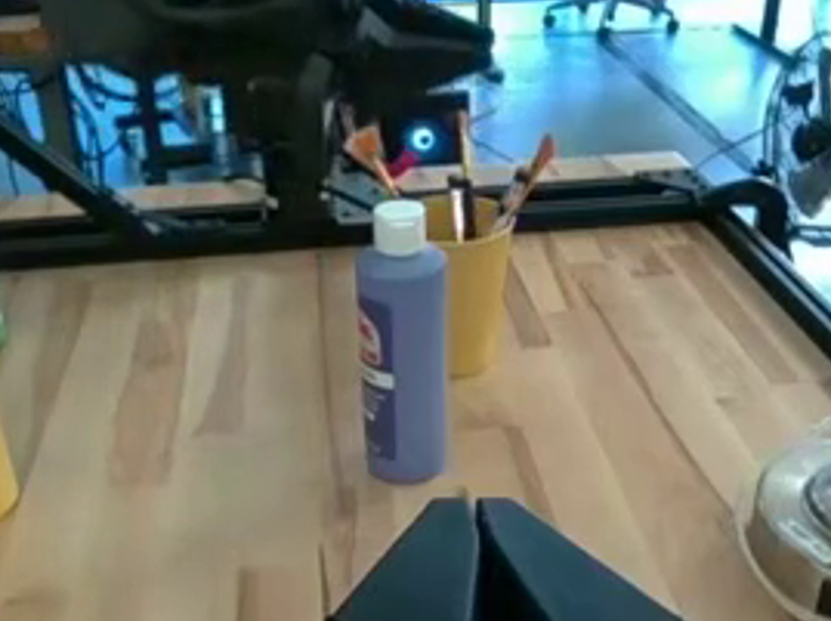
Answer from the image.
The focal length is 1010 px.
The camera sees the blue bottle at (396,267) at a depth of 0.528 m.
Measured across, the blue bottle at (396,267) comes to 0.046 m.
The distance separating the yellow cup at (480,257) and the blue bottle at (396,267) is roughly 0.127 m.
